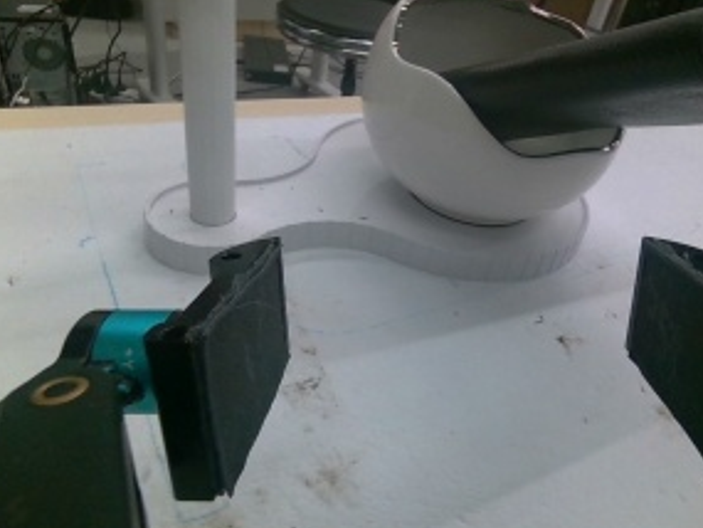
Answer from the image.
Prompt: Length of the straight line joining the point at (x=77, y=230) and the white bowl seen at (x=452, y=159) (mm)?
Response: roughly 173 millimetres

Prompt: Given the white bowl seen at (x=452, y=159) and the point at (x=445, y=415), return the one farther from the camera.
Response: the white bowl seen at (x=452, y=159)

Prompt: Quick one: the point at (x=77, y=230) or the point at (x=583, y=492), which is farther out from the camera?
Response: the point at (x=77, y=230)

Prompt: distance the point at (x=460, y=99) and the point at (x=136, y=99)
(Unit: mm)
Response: roughly 1758 millimetres

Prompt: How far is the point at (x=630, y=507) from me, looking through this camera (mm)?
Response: roughly 174 millimetres

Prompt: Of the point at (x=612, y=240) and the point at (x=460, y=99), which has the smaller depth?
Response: the point at (x=460, y=99)

